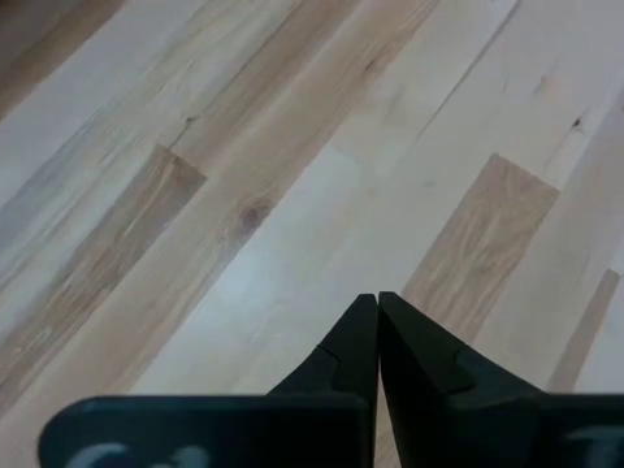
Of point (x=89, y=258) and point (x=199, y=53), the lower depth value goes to point (x=89, y=258).
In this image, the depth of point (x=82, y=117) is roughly 27.1 cm.
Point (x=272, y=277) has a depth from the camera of 23.6 cm.
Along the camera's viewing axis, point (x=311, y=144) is 25.9 cm out.
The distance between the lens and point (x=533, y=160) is 24.9 cm.
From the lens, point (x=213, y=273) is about 23.8 cm away.
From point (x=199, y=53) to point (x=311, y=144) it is 10.0 cm.
